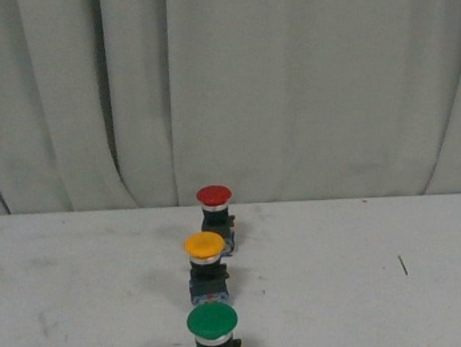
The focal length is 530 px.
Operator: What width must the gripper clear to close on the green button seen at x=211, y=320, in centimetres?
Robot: About 3.6 cm
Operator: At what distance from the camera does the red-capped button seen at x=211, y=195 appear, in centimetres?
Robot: About 57.8 cm
